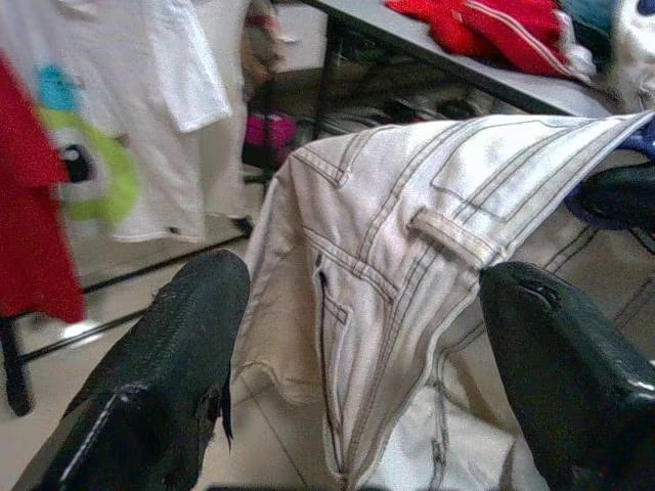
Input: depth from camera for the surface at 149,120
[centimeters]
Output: 66.5 centimeters.
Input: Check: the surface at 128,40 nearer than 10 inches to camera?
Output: Nope.
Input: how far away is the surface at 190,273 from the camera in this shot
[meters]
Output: 0.082 meters.
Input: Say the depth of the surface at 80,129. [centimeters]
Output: 69.6 centimeters.
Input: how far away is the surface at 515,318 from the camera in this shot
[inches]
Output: 3.3 inches.
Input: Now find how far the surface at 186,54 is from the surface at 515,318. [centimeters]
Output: 65.4 centimeters.
